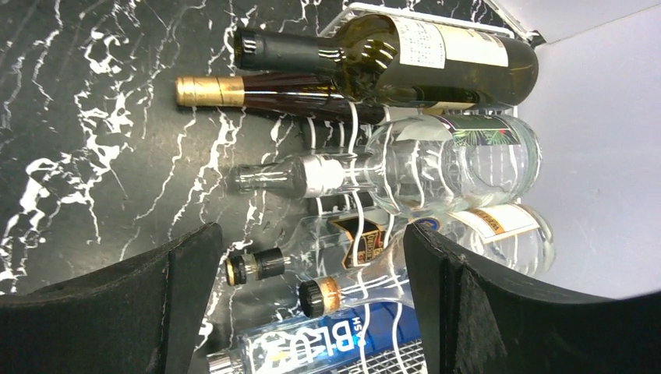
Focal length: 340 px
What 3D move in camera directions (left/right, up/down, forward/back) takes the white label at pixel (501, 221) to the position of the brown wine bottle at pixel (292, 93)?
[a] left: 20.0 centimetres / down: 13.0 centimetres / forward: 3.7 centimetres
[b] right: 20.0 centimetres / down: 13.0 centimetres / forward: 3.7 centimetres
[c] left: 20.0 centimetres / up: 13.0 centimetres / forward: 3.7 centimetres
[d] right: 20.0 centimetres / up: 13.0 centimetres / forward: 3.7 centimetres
c
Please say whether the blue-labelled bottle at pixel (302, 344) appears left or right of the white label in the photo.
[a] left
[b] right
a
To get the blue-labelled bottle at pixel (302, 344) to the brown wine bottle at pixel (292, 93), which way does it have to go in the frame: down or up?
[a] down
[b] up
b
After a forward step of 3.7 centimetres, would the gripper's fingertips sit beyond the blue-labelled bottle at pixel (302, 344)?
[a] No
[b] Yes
b
